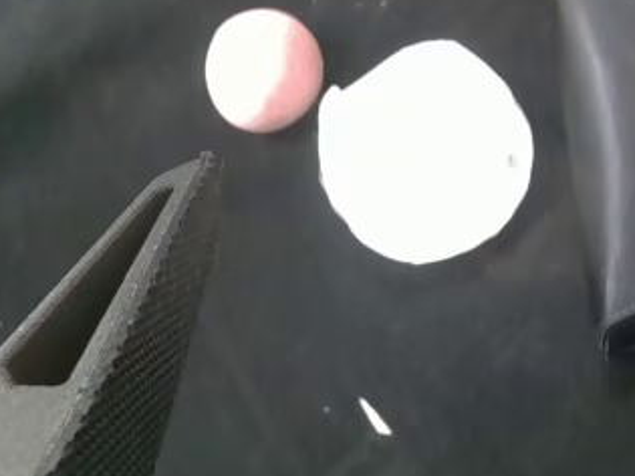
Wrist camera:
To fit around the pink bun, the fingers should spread 64 mm.
